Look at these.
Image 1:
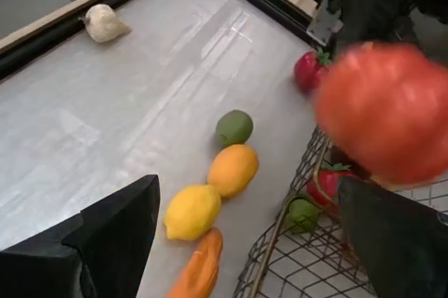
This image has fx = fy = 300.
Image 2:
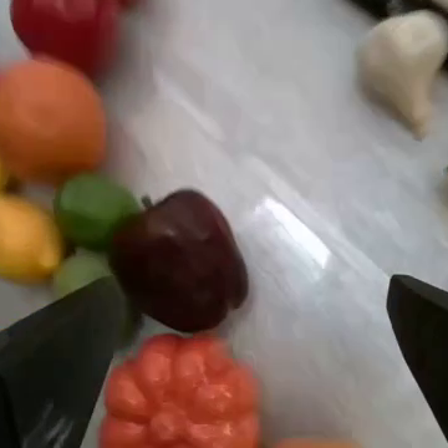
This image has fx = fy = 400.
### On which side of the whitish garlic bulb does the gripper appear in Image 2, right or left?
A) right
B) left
B

